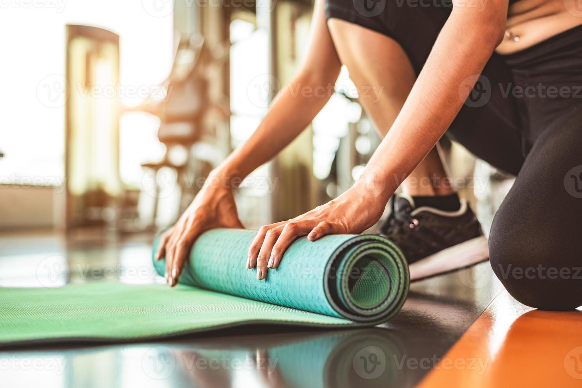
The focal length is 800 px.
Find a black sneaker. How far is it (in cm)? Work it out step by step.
Position in the image: (435, 237)
Edge pixels: (385, 223), (488, 252)
Size in pixels = sqrt((488 - 385)**2 + (252 - 223)**2) = 107 px
True size ~ 19.6 cm
Depth = focal length * true size / size in pixels = 800 * 19.6 / 107 = 146.5 cm
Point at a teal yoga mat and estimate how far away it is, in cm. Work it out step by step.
Position in the image: (305, 274)
Edge pixels: (155, 262), (406, 284)
Size in pixels = sqrt((406 - 155)**2 + (284 - 262)**2) = 252 px
True size ~ 34.5 cm
Depth = focal length * true size / size in pixels = 800 * 34.5 / 252 = 109.5 cm
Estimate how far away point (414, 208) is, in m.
1.49
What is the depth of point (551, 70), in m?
1.33
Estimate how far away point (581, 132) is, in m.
1.23
